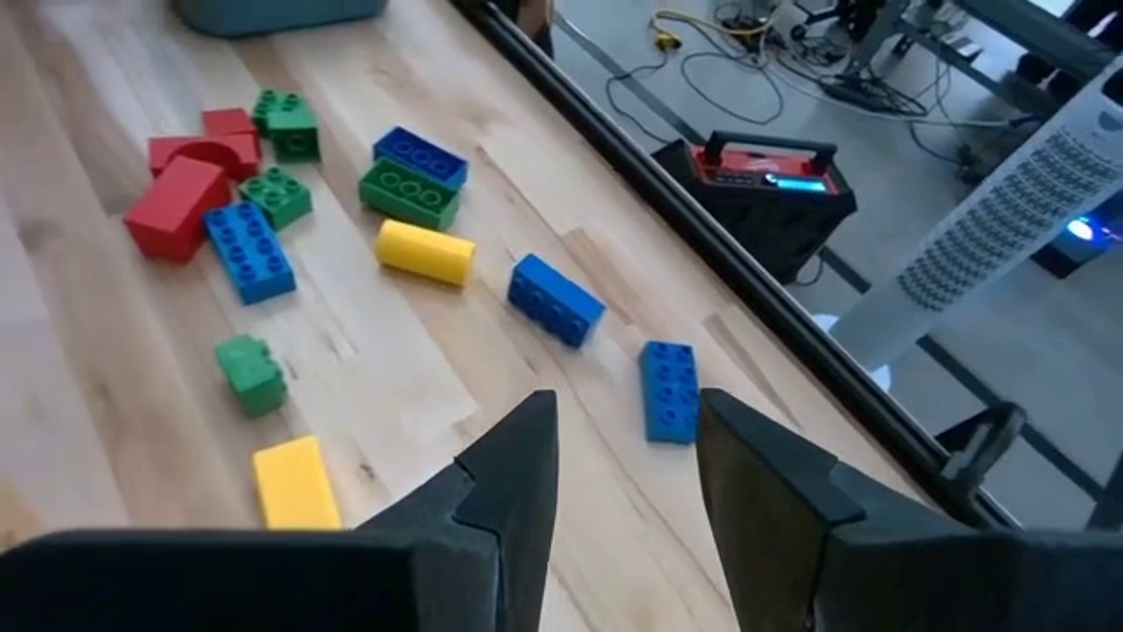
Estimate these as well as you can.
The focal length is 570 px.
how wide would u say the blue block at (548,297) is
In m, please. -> Around 0.035 metres across.
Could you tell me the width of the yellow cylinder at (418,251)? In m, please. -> Somewhere near 0.029 metres.
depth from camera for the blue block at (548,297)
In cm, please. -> The camera is 37.2 centimetres from the blue block at (548,297).
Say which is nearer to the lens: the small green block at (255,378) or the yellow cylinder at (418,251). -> That would be the small green block.
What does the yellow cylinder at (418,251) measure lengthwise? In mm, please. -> around 62 millimetres
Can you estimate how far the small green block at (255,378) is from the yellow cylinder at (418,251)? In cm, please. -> Just about 12.7 centimetres.
